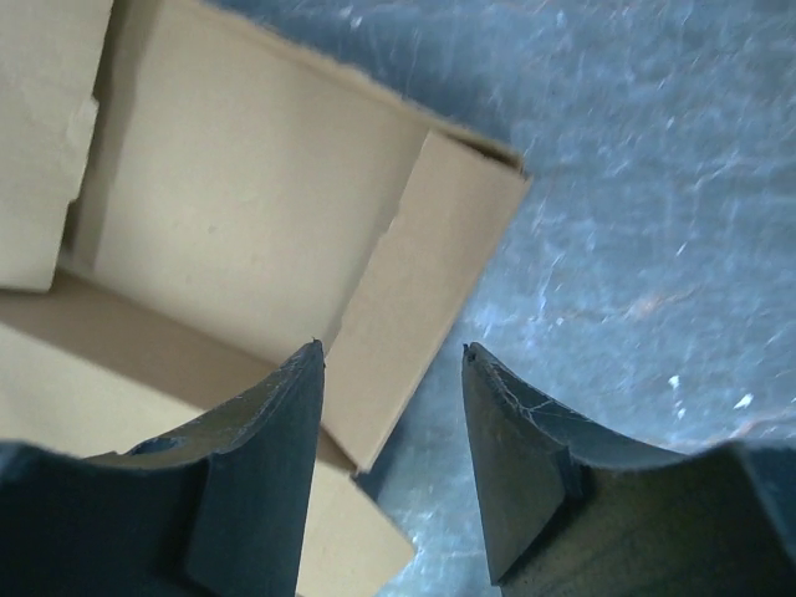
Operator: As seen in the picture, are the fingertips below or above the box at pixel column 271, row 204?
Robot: In the picture, the fingertips are below the box at pixel column 271, row 204.
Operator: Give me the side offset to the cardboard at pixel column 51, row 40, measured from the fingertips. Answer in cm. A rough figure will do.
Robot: 16 cm to the left, roughly.
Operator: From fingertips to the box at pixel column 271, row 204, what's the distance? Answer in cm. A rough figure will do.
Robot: Around 17 cm, I'd say.
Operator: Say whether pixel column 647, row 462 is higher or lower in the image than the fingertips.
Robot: Pixel column 647, row 462 is lower in the image.
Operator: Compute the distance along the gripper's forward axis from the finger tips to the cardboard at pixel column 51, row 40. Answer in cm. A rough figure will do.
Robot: 16 cm forward.
